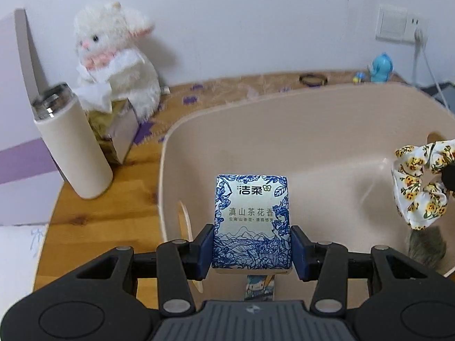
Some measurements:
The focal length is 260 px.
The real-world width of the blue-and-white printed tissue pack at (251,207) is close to 42 millimeters.
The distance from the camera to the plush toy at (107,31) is 328 millimeters.
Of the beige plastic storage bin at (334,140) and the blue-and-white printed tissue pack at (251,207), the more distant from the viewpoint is the beige plastic storage bin.
